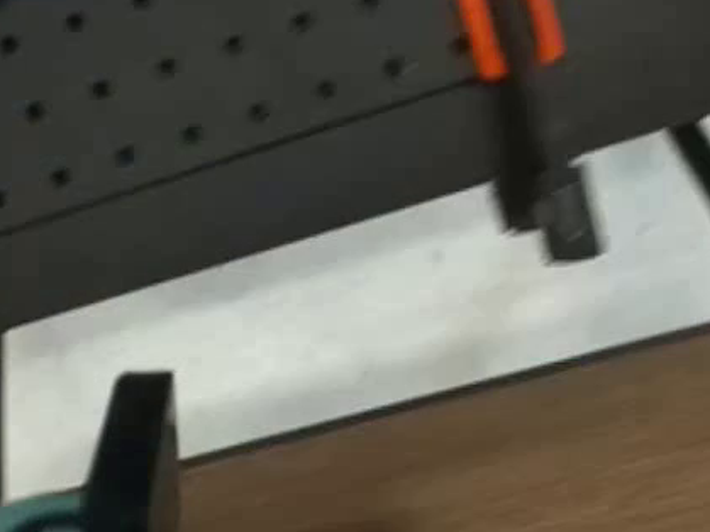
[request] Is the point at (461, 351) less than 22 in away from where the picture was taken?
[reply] No
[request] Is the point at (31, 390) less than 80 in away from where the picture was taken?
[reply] Yes
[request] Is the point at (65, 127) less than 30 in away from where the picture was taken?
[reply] Yes
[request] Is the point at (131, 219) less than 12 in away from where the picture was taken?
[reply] No
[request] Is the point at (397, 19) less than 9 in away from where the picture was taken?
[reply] No
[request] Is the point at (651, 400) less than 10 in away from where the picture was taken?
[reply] No
